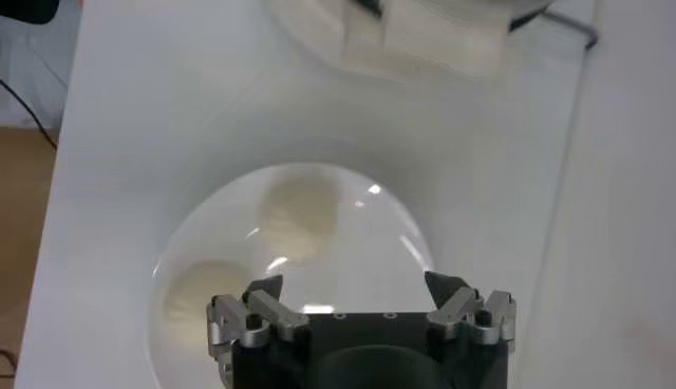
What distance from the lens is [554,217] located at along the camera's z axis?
0.49 meters

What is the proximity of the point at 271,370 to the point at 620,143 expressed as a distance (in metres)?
0.60

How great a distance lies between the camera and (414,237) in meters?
0.40

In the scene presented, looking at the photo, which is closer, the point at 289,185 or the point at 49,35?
the point at 289,185

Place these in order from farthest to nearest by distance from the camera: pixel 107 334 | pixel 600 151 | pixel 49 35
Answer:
1. pixel 49 35
2. pixel 600 151
3. pixel 107 334

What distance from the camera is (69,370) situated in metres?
0.33

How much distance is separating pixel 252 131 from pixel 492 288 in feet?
1.20

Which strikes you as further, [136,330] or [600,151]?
[600,151]

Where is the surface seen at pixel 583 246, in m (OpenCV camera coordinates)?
(0.356, 0.067, 0.505)

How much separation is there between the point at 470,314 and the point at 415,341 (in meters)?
0.04

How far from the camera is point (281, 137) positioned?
14.74 inches

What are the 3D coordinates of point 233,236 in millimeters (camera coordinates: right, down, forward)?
(-109, 36, 356)

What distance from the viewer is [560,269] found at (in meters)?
0.49

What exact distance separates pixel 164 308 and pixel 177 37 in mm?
266

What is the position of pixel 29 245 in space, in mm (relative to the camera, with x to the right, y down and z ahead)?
(-819, 117, 904)

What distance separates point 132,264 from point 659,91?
2.443ft

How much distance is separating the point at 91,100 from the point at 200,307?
22.3cm

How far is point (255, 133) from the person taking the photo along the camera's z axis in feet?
1.20

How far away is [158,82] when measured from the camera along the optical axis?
337mm

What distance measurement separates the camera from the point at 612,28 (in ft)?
1.60

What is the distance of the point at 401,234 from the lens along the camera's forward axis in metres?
0.40

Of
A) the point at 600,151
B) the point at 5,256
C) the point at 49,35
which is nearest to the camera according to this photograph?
the point at 600,151

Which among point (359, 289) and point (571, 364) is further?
point (571, 364)
